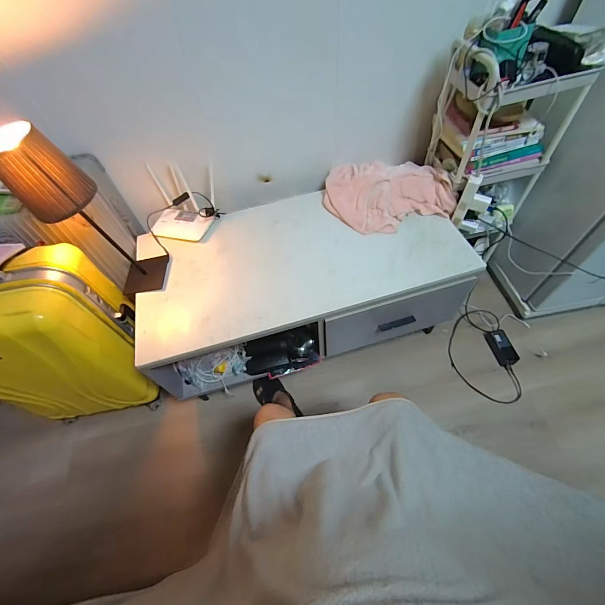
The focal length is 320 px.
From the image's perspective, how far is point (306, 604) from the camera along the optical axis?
27.0cm

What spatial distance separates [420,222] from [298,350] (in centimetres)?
57.2

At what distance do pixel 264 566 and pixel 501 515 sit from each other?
387 mm

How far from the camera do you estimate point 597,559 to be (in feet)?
1.383

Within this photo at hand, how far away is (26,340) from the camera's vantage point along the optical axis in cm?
71.0

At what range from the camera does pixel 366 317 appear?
3.448 feet

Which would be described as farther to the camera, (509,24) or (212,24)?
(212,24)

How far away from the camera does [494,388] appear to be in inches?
50.51

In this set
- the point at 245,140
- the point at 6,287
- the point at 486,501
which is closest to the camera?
the point at 486,501

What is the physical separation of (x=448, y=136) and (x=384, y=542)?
44.51 inches

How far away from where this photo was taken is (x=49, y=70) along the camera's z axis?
0.786 meters

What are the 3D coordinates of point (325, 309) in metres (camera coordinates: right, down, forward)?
(0.066, 0.019, 0.901)

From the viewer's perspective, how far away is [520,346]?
1342 mm

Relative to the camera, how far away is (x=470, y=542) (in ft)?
1.477

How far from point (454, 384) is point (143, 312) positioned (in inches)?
45.38

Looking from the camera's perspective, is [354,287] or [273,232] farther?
[273,232]

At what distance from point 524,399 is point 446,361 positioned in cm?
28.6

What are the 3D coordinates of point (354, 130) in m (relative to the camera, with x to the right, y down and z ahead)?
(0.171, -0.563, 1.037)

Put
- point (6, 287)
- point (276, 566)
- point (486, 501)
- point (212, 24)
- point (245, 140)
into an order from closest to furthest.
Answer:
1. point (276, 566)
2. point (486, 501)
3. point (6, 287)
4. point (212, 24)
5. point (245, 140)

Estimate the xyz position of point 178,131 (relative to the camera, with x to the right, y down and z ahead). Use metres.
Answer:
(-0.375, -0.520, 0.962)

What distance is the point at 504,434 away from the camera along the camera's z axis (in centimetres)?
125.6

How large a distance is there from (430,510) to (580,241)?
3.276ft

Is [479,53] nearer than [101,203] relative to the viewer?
Yes
